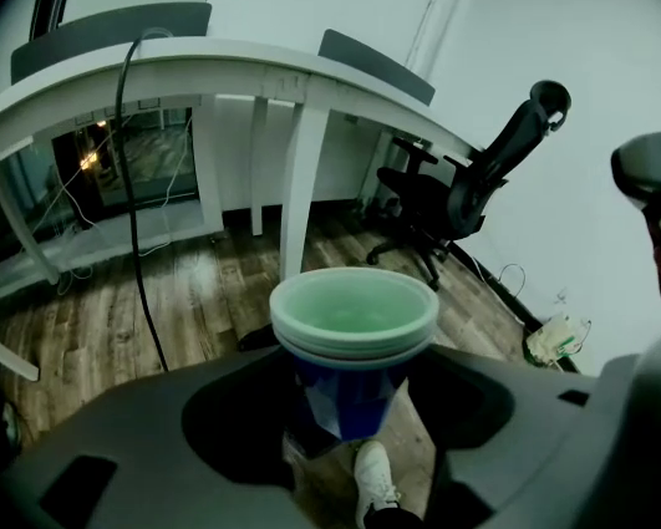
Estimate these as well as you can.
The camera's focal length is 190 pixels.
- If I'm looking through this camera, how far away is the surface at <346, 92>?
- It's 10.1 inches away.
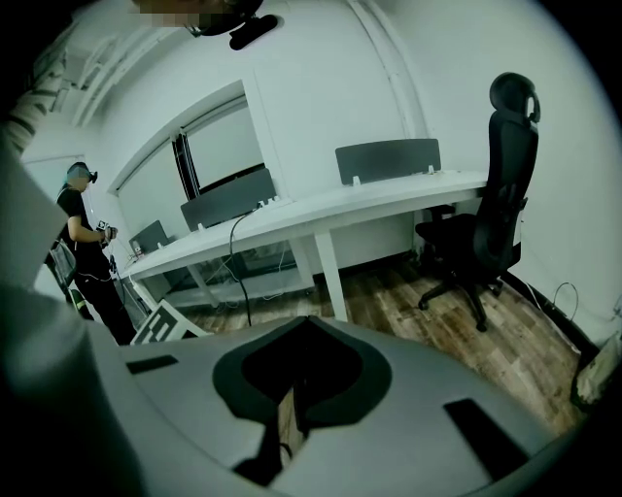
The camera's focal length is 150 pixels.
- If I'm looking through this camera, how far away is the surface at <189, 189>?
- It's 42.7 inches away.
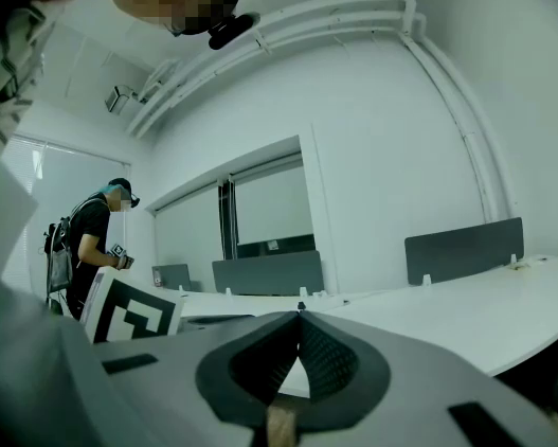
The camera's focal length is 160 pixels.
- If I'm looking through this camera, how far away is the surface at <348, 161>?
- It's 34.0 inches away.
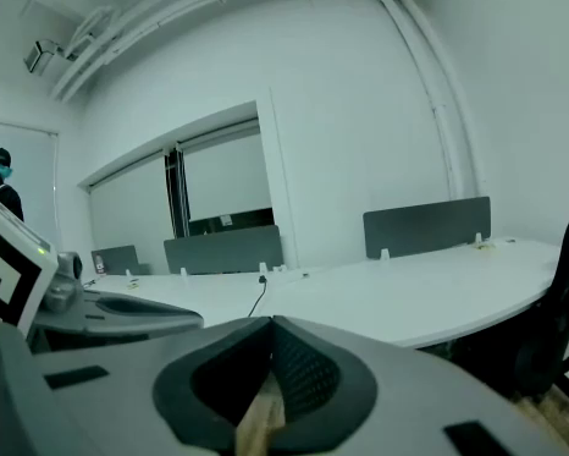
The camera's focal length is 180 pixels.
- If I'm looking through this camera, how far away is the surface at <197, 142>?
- It's 48.6 inches away.
